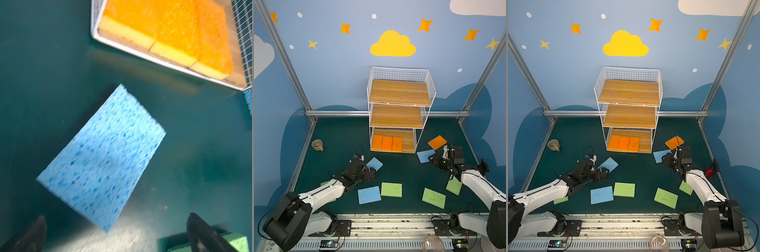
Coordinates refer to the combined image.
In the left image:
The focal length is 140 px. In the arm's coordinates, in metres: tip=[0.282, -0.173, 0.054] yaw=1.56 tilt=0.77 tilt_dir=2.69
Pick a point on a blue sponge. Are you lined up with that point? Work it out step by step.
Blue sponge: at (102, 157)
Where the gripper would land, going straight down: (100, 211)
Error right in the picture ≈ 0.002 m
Error up in the picture ≈ 0.044 m
Picture right, in the arm's axes = (cos(yaw), sin(yaw)) = (cos(1.56), sin(1.56)) = (0.011, 1.000)
Picture up, in the arm's axes = (-sin(yaw), cos(yaw)) = (-1.000, 0.011)
Move = error right · picture right + error up · picture up = 0.002 · (0.011, 1.000) + 0.044 · (-1.000, 0.011) = (-0.044, 0.002) m
Goal = tip + move = (0.282, -0.173) + (-0.044, 0.002) = (0.238, -0.171) m
Length of the move = √((-0.044)² + 0.002²) = 0.044 m
Lined up (within 0.02 m)? 0.044 ≥ 0.02, so no
